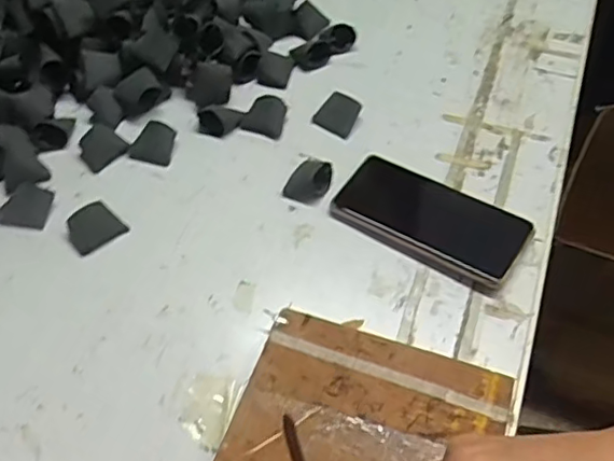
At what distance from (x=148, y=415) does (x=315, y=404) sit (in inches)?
4.78

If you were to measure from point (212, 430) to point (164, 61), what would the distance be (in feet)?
1.212

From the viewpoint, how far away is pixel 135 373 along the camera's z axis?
478mm

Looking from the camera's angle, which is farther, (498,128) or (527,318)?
(498,128)

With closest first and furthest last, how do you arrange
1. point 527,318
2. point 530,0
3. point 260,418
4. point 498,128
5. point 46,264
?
point 260,418, point 527,318, point 46,264, point 498,128, point 530,0

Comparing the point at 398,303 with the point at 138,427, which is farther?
the point at 398,303

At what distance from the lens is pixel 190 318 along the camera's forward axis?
50.6cm

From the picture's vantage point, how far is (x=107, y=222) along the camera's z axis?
55.9 centimetres

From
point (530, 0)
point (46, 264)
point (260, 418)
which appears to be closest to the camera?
point (260, 418)

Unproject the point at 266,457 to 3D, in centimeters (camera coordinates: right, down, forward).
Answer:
(-2.7, 15.1, 42.1)

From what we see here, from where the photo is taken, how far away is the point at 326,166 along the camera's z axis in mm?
579

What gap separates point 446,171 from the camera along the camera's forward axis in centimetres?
58.3

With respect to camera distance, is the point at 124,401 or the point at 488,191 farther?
the point at 488,191

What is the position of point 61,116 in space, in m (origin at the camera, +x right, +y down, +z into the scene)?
(-0.254, -0.118, 0.656)

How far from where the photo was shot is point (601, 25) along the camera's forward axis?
1.085 metres

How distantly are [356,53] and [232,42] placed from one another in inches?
5.32

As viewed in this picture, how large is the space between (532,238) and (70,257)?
39.2 centimetres

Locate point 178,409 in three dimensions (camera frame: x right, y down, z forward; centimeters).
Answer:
(-9.3, 12.9, 45.7)

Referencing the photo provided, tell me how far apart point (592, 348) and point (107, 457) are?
0.866 m

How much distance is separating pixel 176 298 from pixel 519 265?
0.283 m

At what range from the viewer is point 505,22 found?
2.330ft

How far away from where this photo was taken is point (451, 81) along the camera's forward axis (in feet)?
2.148

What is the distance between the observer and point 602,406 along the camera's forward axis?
113.8 centimetres
